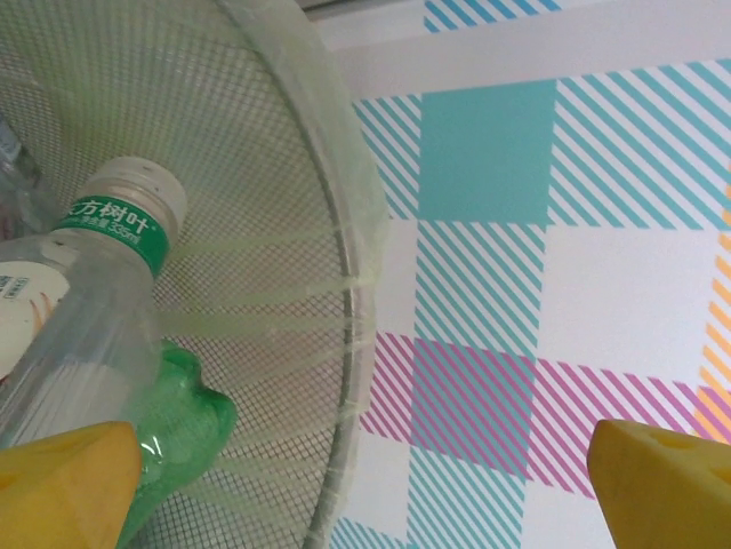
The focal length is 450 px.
**Give the distance from the end effector fingertips to the green label.**
0.128 metres

